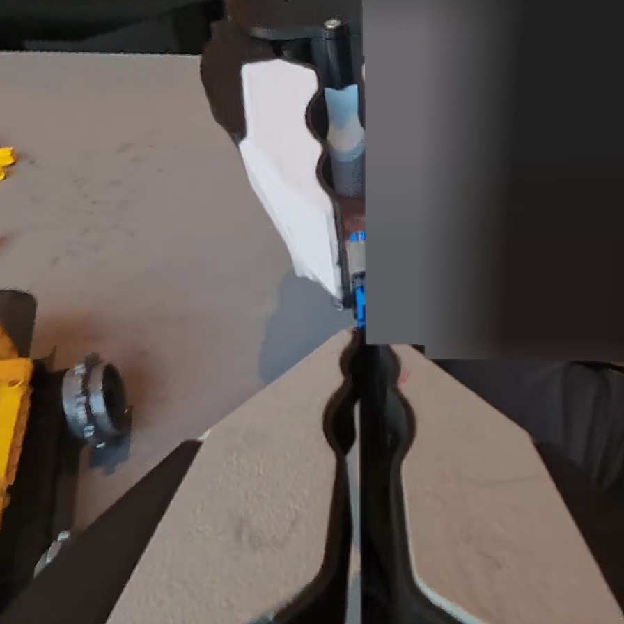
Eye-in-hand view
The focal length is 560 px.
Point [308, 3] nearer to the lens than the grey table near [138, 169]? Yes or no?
yes

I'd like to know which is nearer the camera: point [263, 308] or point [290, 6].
point [290, 6]

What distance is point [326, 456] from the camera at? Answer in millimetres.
90

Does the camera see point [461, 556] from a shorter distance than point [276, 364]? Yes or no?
yes

